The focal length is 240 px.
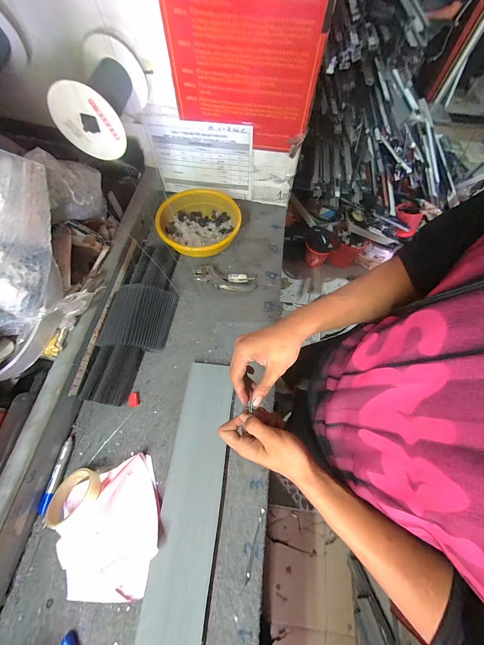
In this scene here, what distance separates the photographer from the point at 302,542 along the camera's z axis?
1096 millimetres

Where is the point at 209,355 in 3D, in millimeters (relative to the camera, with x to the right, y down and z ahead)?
(-77, 78, 563)

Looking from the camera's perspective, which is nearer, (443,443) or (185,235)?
(443,443)

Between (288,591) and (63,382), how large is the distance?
131.5 cm

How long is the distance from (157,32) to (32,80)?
0.345 m

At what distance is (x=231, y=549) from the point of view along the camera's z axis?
0.416m

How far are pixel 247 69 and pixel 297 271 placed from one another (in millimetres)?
1293

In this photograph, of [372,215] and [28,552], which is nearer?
[28,552]

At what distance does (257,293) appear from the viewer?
2.122ft

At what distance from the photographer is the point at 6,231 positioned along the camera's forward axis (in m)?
0.338

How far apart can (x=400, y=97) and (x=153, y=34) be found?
3.700ft

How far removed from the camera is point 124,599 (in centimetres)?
37.7

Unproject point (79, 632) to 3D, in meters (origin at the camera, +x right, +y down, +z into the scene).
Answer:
(-0.248, 0.475, 0.360)

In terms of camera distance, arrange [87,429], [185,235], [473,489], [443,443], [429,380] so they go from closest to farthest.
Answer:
[473,489]
[443,443]
[429,380]
[87,429]
[185,235]

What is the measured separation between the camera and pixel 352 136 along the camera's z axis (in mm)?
1291

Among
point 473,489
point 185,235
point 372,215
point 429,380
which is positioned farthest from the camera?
point 372,215

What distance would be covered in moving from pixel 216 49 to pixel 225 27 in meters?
0.038

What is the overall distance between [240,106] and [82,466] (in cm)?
86.9

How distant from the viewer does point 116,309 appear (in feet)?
1.833

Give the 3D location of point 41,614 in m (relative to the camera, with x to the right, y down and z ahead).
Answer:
(-0.314, 0.456, 0.368)

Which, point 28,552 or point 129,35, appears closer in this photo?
point 28,552

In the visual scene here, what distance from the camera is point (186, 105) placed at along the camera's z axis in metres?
0.587

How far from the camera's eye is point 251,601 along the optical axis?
383 millimetres
